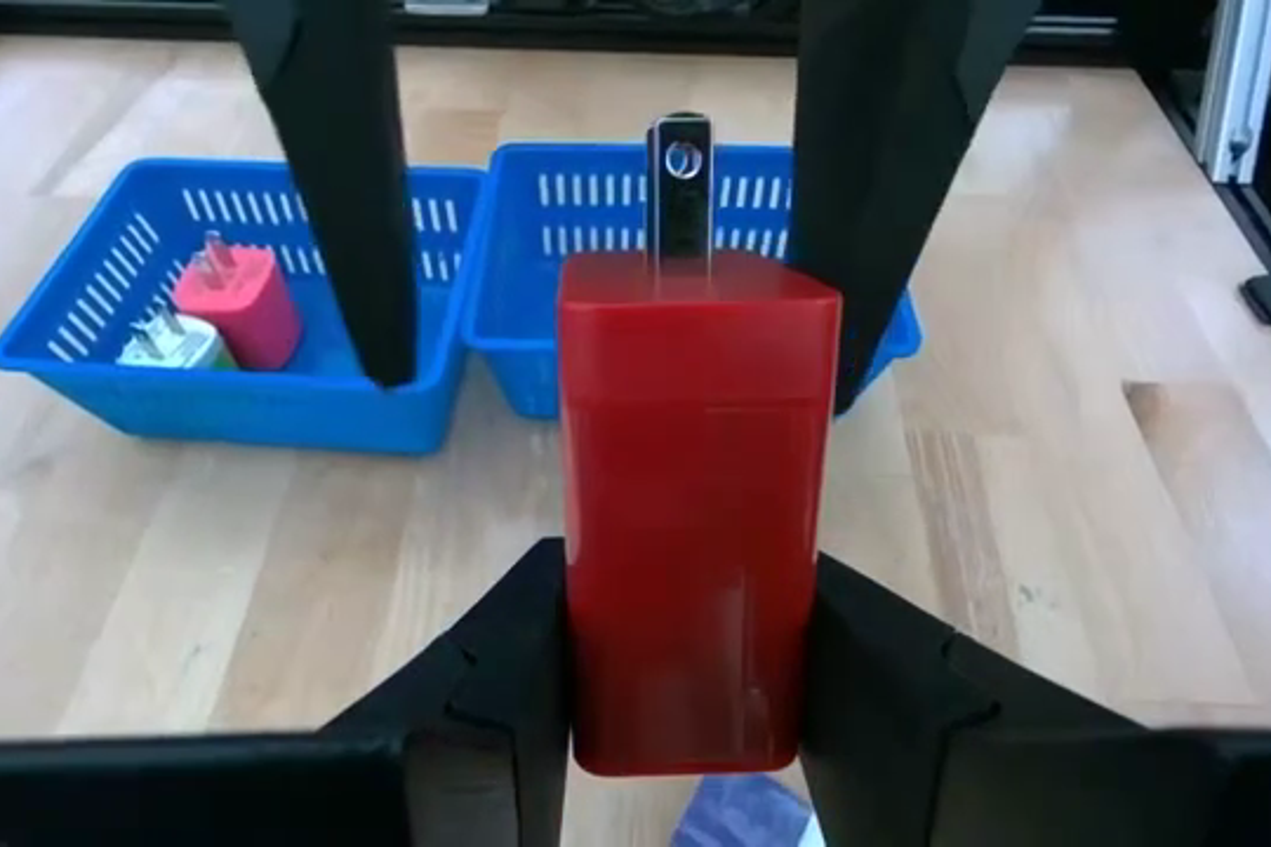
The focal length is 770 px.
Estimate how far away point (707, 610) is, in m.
0.080
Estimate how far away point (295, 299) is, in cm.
33.5
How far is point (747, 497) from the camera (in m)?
0.076
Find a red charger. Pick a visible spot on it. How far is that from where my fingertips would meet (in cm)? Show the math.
Where the fingertips would meet: at (668, 565), depth ≈ 11.0 cm
Red charger: at (231, 285), depth ≈ 28.4 cm
Ahead = object depth - fingertip depth = 28.4 - 11.0 = 17.4 cm
Right of the fingertips ≈ -14.7 cm
Down from the fingertips ≈ -7.4 cm
Straight-line distance = √(ahead² + right² + down²) = √(17.4² + (-14.7)² + (-7.4)²) = 24.0 cm
